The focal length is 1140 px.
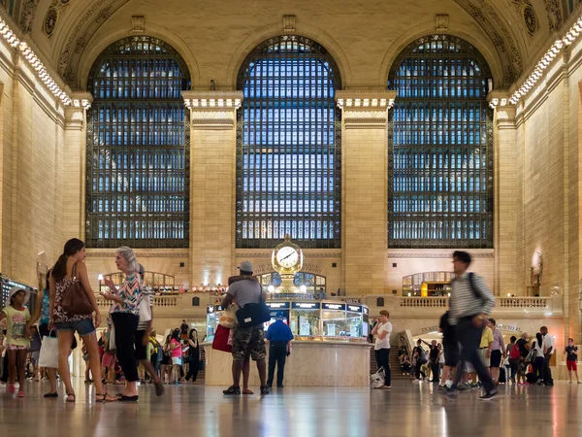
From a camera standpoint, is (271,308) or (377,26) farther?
(377,26)

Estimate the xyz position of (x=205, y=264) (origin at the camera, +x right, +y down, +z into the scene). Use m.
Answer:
(-3.55, 1.91, 47.34)

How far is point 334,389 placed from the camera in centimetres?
1981

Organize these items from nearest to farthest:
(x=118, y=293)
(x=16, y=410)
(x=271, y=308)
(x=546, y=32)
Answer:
(x=16, y=410), (x=118, y=293), (x=271, y=308), (x=546, y=32)

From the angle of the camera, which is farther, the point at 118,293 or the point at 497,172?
the point at 497,172

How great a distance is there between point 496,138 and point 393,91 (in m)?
4.94

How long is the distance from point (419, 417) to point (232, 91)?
3831cm

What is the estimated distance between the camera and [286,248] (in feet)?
90.6

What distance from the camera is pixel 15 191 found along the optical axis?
39656mm

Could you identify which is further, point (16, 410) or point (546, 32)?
point (546, 32)

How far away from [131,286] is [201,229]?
34963 millimetres

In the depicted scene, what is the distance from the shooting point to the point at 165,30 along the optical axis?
48.4 metres

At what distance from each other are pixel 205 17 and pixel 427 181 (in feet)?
38.3

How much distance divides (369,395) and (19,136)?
1063 inches

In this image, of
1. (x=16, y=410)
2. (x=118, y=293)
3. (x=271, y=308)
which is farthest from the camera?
(x=271, y=308)

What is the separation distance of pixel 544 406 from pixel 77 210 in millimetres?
37252

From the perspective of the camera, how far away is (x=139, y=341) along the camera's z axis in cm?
1322

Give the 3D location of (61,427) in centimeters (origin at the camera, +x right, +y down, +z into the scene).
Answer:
(-171, 156, 855)

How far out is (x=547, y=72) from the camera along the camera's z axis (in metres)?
41.8

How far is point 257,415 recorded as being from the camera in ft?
33.8

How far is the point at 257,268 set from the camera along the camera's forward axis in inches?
1885

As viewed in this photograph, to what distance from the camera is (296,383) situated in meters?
22.7

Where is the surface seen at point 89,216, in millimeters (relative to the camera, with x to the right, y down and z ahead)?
(-8547, -103, 48562)
